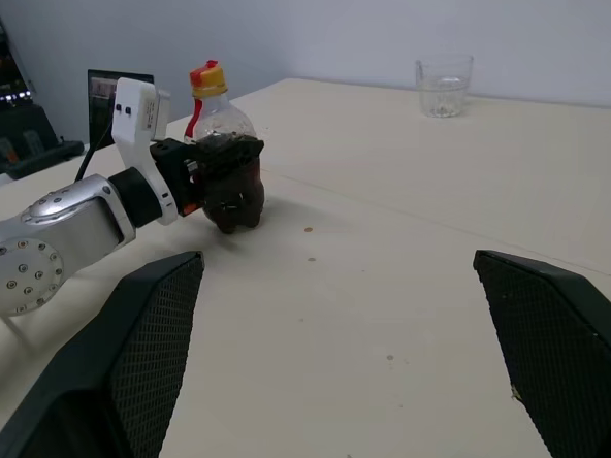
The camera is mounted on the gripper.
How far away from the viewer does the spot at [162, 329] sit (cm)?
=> 8 centimeters
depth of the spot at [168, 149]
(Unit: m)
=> 0.34 meters
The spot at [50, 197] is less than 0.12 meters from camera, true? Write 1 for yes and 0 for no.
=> 0
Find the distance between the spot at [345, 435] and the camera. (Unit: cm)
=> 23 centimeters
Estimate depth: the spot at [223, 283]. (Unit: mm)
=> 357 millimeters
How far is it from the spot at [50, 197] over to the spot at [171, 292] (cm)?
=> 27 centimeters
